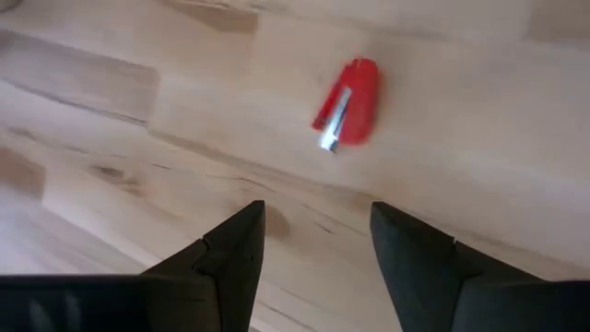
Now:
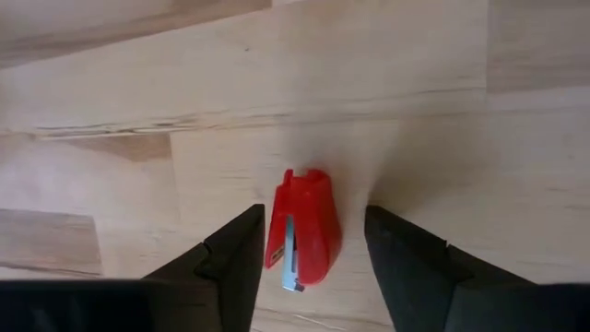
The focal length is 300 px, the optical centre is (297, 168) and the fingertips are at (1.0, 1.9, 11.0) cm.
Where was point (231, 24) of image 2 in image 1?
out of view
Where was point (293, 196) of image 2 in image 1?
[356, 76]
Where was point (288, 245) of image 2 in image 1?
[337, 112]
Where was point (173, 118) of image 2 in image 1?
[267, 3]
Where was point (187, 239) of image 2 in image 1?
[243, 105]
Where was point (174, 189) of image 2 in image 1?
[247, 60]
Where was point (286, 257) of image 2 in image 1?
[332, 122]
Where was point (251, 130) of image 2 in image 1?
[331, 26]
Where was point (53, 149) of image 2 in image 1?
[144, 5]
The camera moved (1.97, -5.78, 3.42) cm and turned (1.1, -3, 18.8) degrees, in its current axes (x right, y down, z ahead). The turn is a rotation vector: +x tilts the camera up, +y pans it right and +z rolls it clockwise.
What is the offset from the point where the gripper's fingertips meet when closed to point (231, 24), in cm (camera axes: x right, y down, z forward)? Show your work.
Match in image 1: out of view, so can't triangulate
Depth ≈ 11.5 cm
Right of the camera = (x − centre x) × depth ÷ focal length = (231 − 297) × 11.5 ÷ 300 = -2.5 cm
Down from the camera = (y − centre y) × depth ÷ focal length = (24 − 168) × 11.5 ÷ 300 = -5.5 cm
Offset = (right, down, depth) − fingertips = (-2.5, -5.5, 11.5) − (1.0, 1.9, 11.0) = (-3.5, -7.4, 0.5) cm
Between the fingers? no
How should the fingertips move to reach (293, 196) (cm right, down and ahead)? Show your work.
Match in image 1: (356, 76)
Lens distortion: small
Without the rotation = (356, 76) rotated by (-1.1, 3, -18.8) degrees = (340, 65)
Shift in y = 65 − 196 = -131 px
Pixels from centre = 65 − 168 = -103 px
Depth = (focal length × move down − pixels from centre × move ahead) ÷ shift = (300 × (-5.78) − (-103) × 3.42) ÷ (-131) = (-1734 − (-352.26)) ÷ (-131) = -1381.74 ÷ (-131) = 10.5 cm
Right of the camera = (x − centre x) × depth ÷ focal length = (293 − 297) × 10.5 ÷ 300 = -0.1 cm
Down from the camera = (y − centre y) × depth ÷ focal length = (196 − 168) × 10.5 ÷ 300 = 1.0 cm
Offset = (right, down, depth) − fingertips = (-0.1, 1.0, 10.5) − (1.0, 1.9, 11.0) = (-1.1, -0.9, -0.5) cm
Between the fingers? maybe
